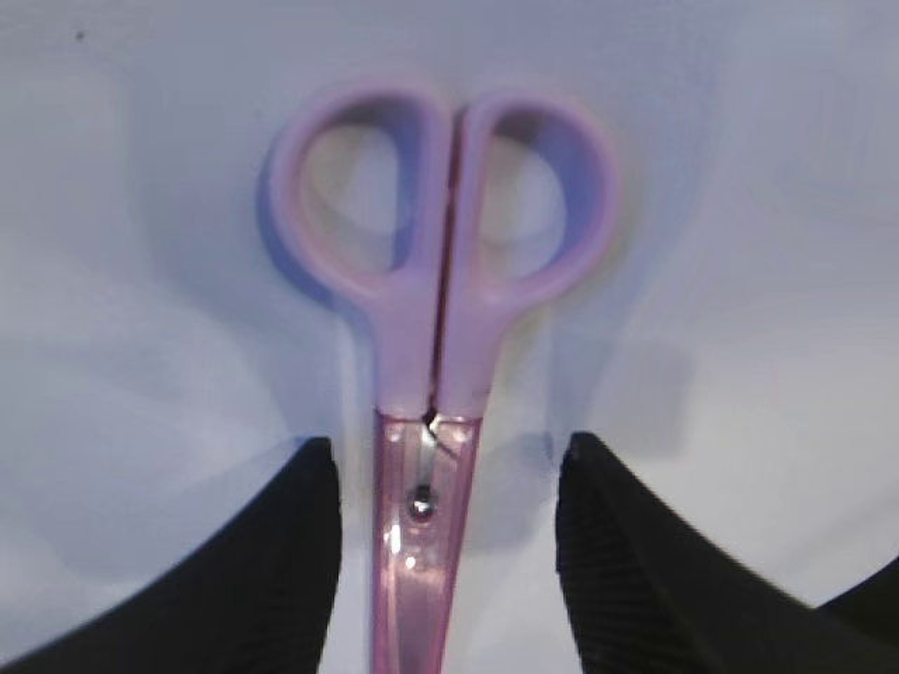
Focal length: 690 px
end effector centering move for the scissors: 0 millimeters to the left; 26 millimeters up
